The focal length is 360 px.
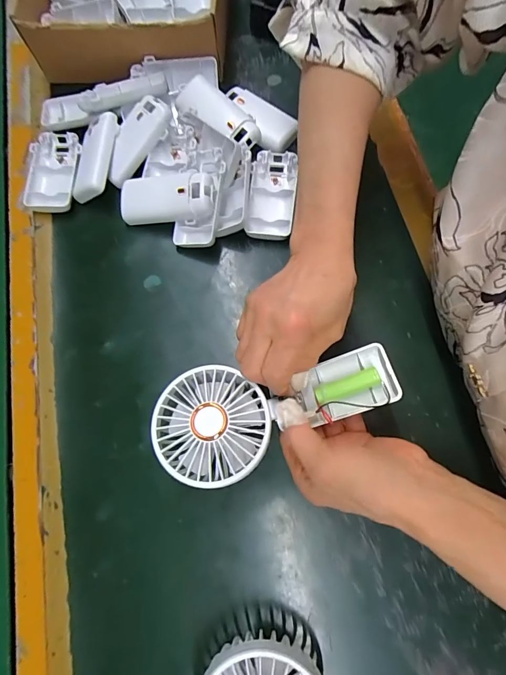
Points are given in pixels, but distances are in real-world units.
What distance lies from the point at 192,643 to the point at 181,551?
60 mm

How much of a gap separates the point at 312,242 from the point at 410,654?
0.299 metres

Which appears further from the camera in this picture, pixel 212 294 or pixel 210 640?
pixel 212 294

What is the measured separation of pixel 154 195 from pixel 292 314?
0.205 m

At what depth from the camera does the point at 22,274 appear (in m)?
0.352

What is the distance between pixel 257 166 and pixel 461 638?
0.426m

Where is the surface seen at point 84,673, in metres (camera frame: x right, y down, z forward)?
(-0.121, 0.241, 0.255)

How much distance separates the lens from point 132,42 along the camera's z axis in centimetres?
37.3

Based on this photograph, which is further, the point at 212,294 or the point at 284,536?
the point at 212,294

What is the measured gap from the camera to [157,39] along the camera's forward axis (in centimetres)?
37.1

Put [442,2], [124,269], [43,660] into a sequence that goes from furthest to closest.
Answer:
[124,269] > [43,660] > [442,2]

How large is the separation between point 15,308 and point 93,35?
291mm

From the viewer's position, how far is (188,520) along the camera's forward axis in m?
0.282

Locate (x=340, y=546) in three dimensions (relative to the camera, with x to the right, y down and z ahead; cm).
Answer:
(6.6, 15.8, 27.0)

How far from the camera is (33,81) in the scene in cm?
43.3

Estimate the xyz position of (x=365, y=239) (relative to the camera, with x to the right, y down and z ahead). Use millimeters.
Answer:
(109, -95, 344)

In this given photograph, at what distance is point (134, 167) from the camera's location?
0.369 meters

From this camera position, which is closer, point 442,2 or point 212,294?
point 442,2

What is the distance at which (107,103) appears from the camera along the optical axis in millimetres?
372

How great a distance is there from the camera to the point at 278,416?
9.59 inches

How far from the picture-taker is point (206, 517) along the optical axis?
281 mm

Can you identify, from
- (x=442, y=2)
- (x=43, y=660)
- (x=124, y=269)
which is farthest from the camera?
(x=124, y=269)

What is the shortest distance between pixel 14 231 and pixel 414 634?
0.491 metres
